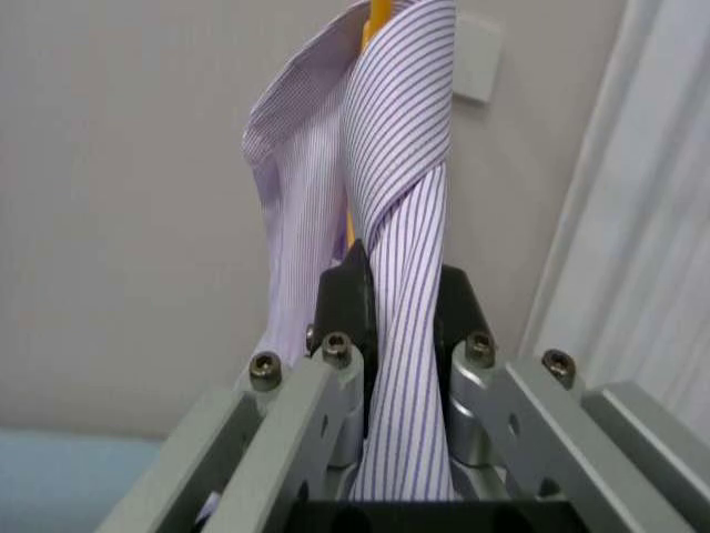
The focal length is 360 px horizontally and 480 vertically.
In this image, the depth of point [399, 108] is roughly 12cm.
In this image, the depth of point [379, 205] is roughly 12cm.
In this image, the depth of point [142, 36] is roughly 50cm.
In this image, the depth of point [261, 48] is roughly 53cm.
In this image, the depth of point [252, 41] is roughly 52cm.
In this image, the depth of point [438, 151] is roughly 12cm.
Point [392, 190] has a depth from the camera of 12cm.
